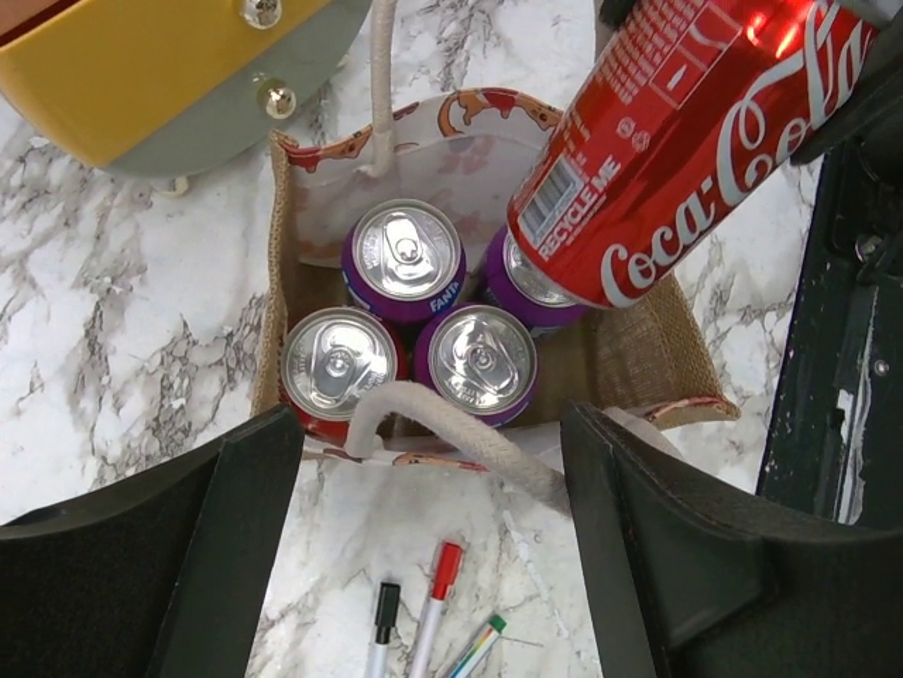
Input: Planning a pinch grasp: is the purple beverage can at (402,254) narrower than the 5 centimetres finger gap? Write 1 for yes and 0 for no.
Output: 0
Input: closer to camera: the red can at (703,92) or the canvas bag?
Output: The red can
